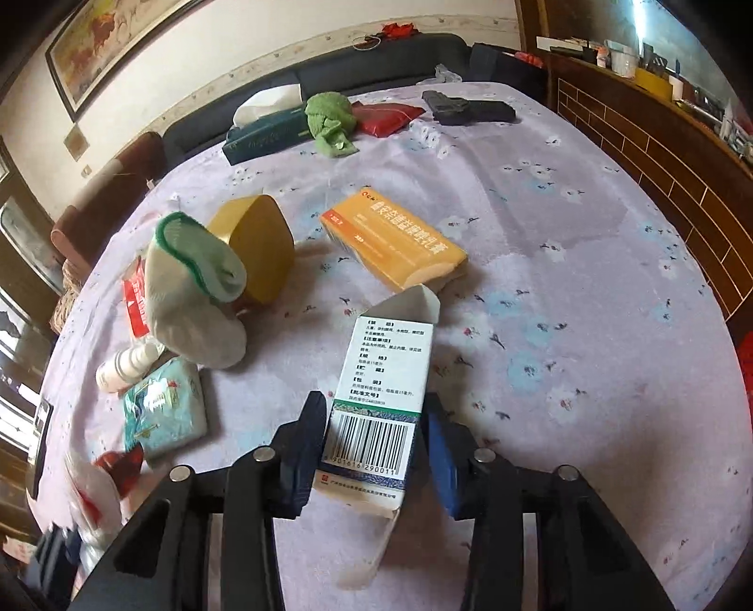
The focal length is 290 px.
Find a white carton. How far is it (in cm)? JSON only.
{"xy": [370, 438], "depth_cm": 9.7}
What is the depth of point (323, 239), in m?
0.216
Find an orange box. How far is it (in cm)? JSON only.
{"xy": [404, 251], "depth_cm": 15.8}
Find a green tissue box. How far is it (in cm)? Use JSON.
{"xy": [281, 130], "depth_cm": 33.7}
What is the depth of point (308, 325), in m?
0.176
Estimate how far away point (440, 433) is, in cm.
8.8
